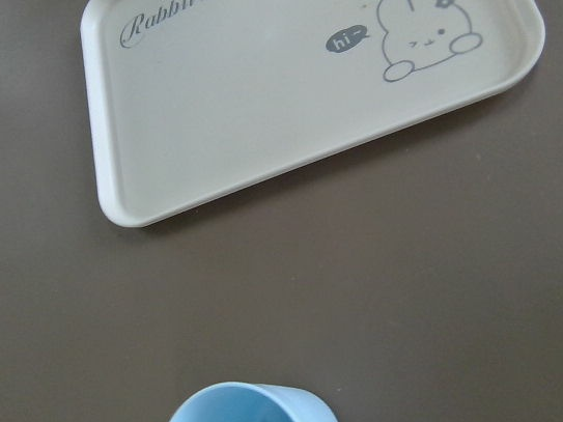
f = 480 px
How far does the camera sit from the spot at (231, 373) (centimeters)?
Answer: 30.5 cm
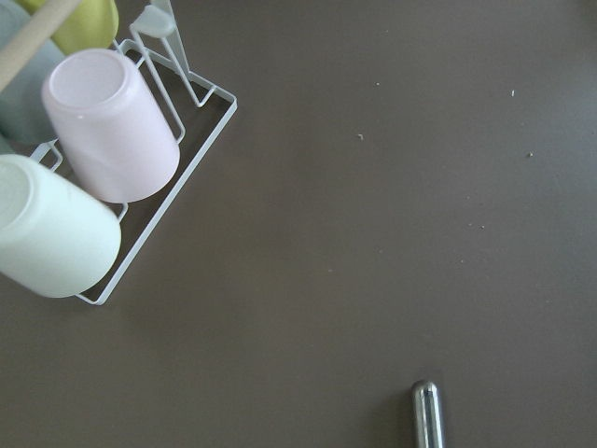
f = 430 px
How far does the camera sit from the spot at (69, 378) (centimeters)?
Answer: 36.6 cm
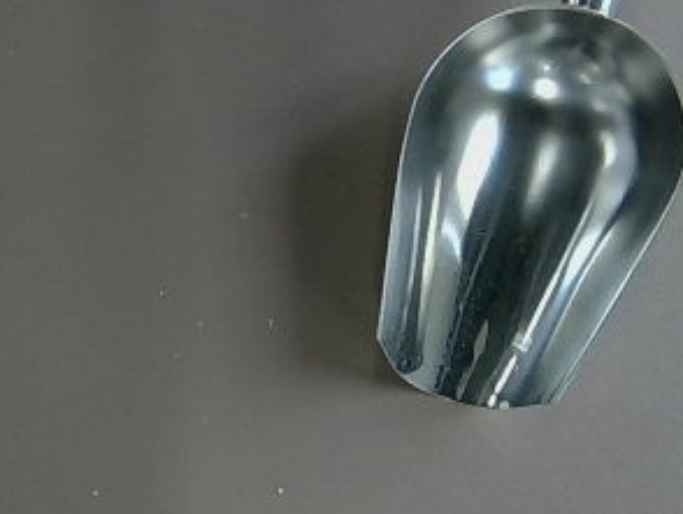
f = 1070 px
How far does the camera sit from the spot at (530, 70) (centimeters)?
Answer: 39.3 cm
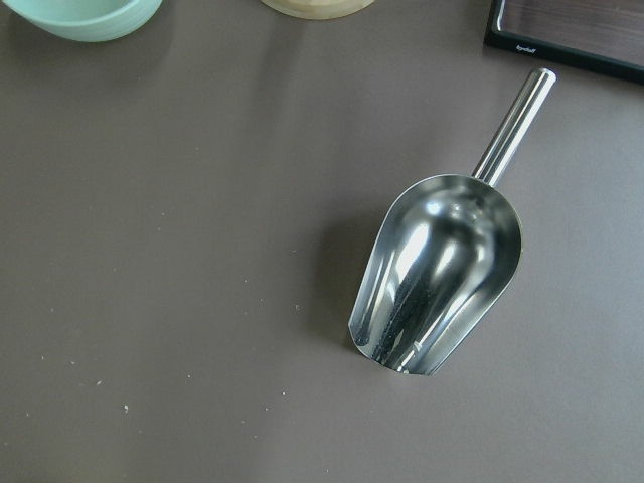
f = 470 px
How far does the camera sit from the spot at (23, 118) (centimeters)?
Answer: 37.0 cm
